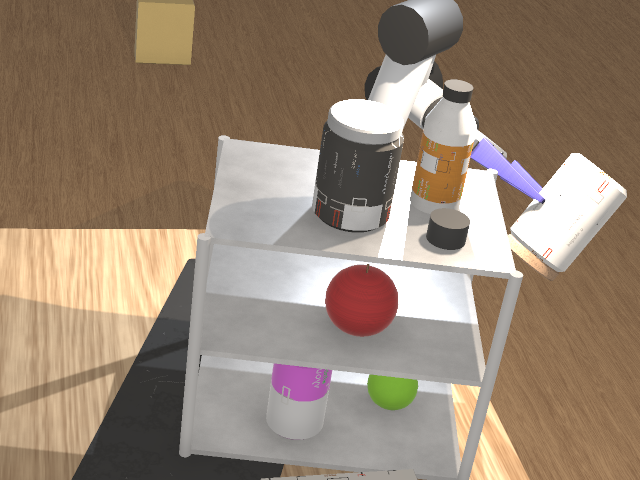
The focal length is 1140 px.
**What is the distance between the camera and the bottle at pixel x=445, y=150, in meters? Number only.**
1.18

**what is distance between the jar at pixel x=358, y=165 and the cylinder at pixel x=448, y=229
[meters] Number only.**
0.12

**I'd like the distance from the camera to the cylinder at pixel x=448, y=229. [meters] Number only.**
1.15

**Estimate the camera's range to the jar at pixel x=358, y=165. [meters] Number only.**
1.12

**is the camera less than 2 m away from the spot at pixel x=337, y=90**
no

**What's the distance from my viewpoint to the spot at pixel x=466, y=390, in meters? Number only.**
1.44

**What distance is the spot at pixel x=475, y=289 from the camera at, in meters? Number only.**
2.84

